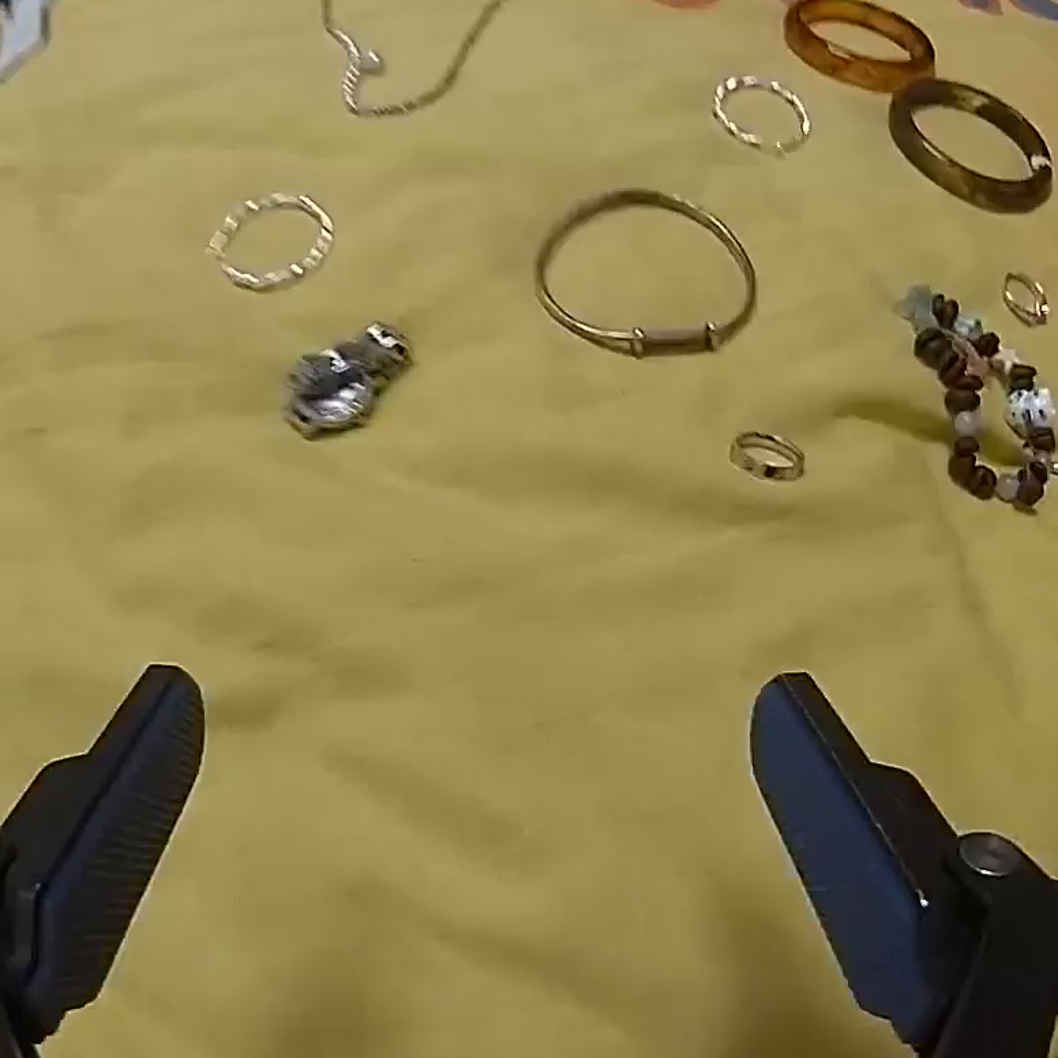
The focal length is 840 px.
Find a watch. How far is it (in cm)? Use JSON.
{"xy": [346, 378], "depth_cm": 23.5}
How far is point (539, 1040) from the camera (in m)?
0.145
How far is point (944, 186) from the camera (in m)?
0.274
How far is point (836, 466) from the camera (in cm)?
21.4
